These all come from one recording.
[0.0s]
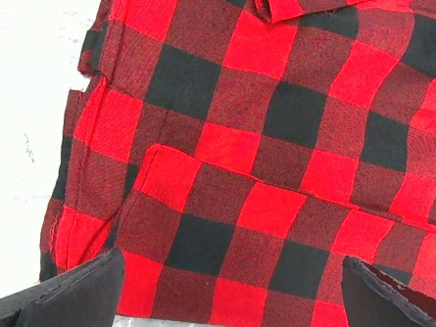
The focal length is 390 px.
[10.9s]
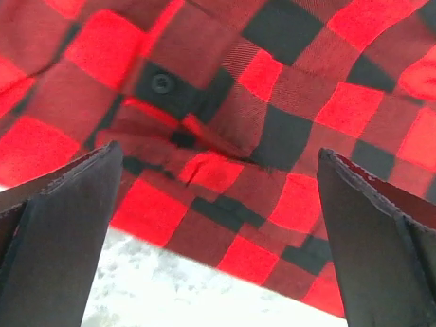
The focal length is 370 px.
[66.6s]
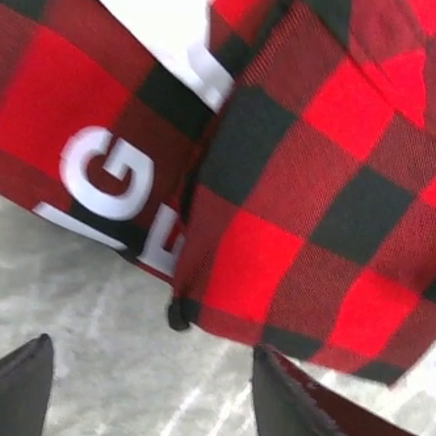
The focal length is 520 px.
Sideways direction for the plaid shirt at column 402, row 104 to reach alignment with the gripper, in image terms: left.
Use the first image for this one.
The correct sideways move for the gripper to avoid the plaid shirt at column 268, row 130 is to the left.
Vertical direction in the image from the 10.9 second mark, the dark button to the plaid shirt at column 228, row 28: up.
